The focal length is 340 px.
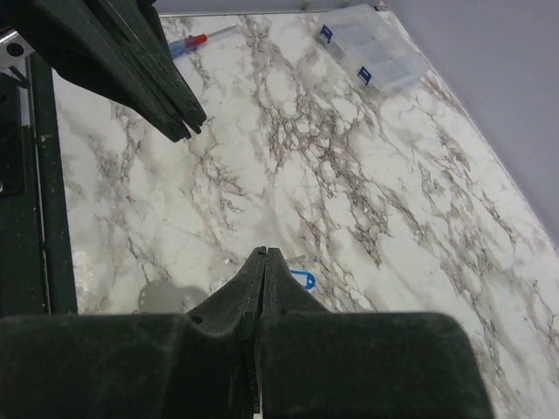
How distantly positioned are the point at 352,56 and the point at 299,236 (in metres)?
0.370

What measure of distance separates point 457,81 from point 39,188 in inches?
29.69

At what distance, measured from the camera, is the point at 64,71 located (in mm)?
150

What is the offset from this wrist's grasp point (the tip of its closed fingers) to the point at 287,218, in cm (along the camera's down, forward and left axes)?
(-1.0, 33.7, -1.4)

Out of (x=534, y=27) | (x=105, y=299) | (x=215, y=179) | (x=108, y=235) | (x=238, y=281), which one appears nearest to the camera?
(x=238, y=281)

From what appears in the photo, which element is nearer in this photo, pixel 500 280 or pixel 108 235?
pixel 108 235

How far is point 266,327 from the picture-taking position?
33 mm

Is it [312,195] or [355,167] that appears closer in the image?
[312,195]

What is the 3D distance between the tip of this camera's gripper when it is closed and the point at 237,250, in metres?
0.307

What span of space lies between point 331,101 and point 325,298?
353 mm

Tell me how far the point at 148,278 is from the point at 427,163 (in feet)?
1.567

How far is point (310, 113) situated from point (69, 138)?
14.59 inches

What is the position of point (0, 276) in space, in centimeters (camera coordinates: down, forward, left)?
(7.3, 38.1, 31.8)

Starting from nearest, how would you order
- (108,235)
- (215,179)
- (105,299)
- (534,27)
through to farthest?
(105,299) < (108,235) < (215,179) < (534,27)

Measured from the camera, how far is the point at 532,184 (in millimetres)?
594

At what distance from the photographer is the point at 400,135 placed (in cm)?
60.7

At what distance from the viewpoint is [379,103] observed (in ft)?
2.077

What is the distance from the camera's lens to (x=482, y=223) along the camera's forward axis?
0.555m

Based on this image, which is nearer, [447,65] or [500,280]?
[500,280]

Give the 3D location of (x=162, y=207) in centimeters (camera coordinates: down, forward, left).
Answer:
(-0.6, 45.6, 15.9)

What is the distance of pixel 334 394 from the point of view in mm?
28

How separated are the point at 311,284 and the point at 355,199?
0.510 feet

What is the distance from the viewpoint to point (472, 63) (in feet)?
2.138

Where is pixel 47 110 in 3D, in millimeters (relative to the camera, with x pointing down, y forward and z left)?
(-148, 491, 341)

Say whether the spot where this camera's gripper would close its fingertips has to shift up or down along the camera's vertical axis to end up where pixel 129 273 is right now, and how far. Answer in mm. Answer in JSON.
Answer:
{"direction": "down", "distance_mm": 55}

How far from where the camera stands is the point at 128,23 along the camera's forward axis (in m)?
0.115

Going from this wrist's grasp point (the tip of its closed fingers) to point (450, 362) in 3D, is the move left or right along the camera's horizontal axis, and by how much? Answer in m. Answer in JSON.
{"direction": "right", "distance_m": 0.021}
